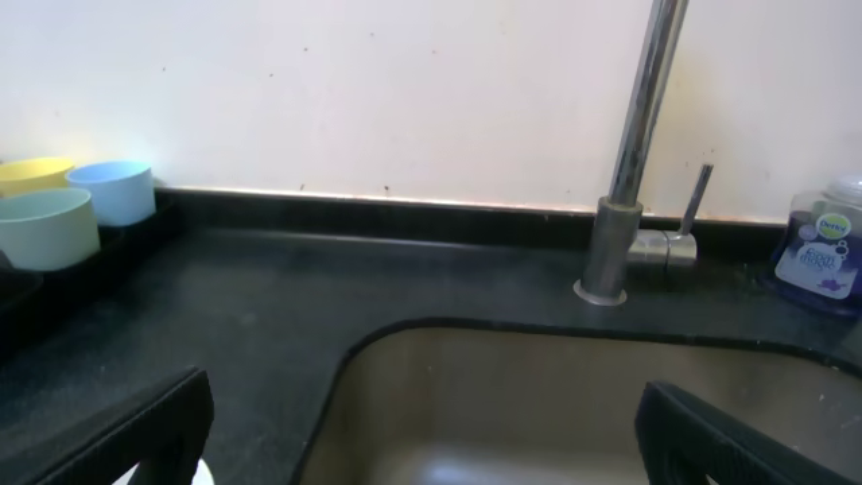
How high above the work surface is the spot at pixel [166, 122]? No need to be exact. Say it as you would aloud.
Twelve centimetres
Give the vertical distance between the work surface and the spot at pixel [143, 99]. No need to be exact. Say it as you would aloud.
Fourteen centimetres
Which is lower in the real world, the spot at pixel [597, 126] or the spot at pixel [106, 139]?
The spot at pixel [106, 139]
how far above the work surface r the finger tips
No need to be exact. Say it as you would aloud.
Sixteen centimetres
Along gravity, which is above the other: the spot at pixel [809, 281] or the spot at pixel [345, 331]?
The spot at pixel [809, 281]
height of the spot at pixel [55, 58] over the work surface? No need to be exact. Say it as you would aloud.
Eighteen centimetres
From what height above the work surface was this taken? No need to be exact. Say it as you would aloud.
Twenty-three centimetres
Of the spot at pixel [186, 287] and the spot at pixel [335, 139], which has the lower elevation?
The spot at pixel [186, 287]
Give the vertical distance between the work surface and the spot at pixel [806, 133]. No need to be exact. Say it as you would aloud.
Fourteen centimetres
